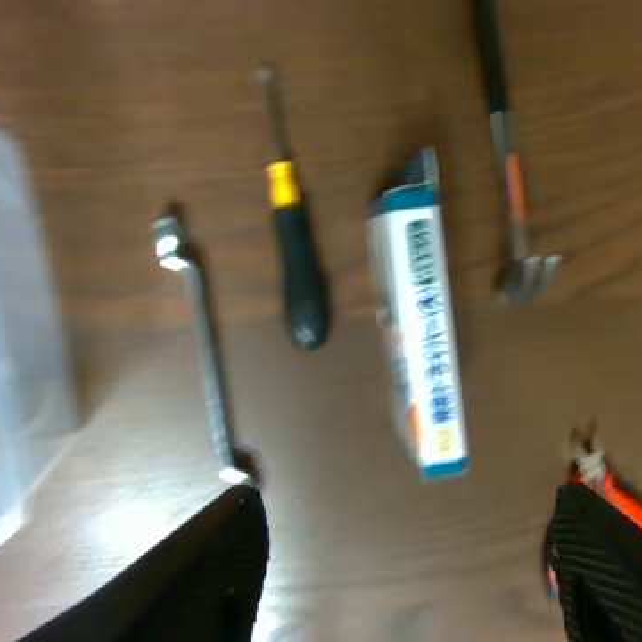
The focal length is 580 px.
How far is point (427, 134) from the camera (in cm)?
32.5
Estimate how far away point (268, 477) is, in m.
0.330
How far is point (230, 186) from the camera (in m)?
0.310
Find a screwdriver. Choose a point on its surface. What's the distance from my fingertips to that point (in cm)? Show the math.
Where the fingertips would meet: pixel (398, 531), depth: about 9.5 cm
Screwdriver: pixel (307, 296), depth: about 30.5 cm
Forward = object depth - fingertip depth = 30.5 - 9.5 = 21.0 cm
Right of the fingertips: about -4.8 cm
Down from the fingertips: about -4.6 cm
Distance = sqrt(forward^2 + right^2 + down^2) = sqrt(21.0^2 + (-4.8)^2 + (-4.6)^2) = 22.0 cm
